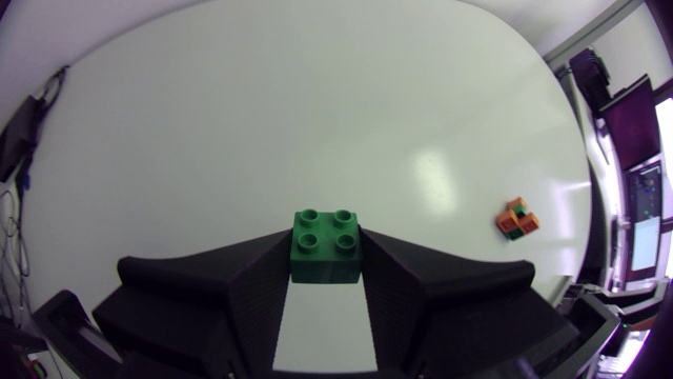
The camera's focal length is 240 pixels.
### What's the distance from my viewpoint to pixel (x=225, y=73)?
12.1 in

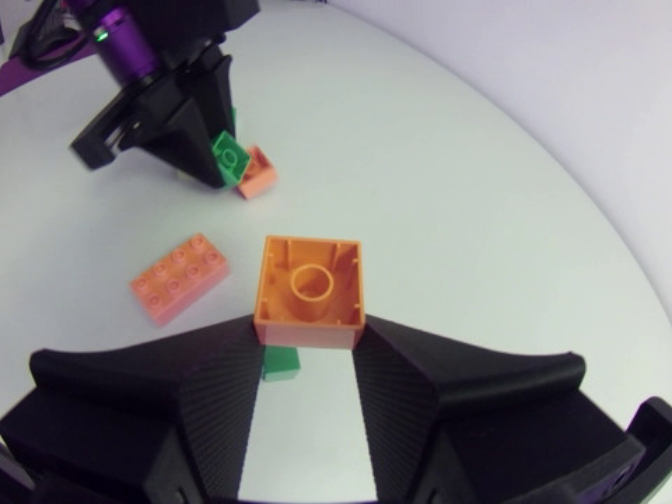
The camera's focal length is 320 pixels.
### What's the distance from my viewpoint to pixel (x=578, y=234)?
14.1 in

